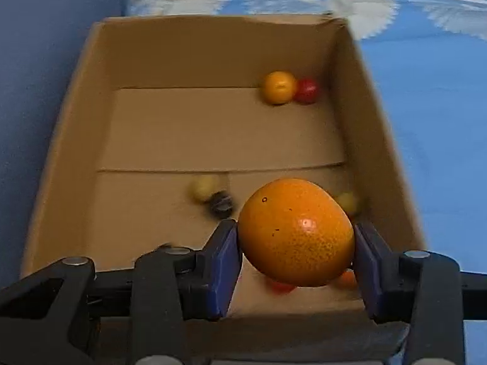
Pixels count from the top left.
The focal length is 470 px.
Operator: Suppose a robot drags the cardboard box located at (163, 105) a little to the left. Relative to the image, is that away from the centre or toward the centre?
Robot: away from the centre
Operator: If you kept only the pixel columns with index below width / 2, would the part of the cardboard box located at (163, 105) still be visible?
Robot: yes
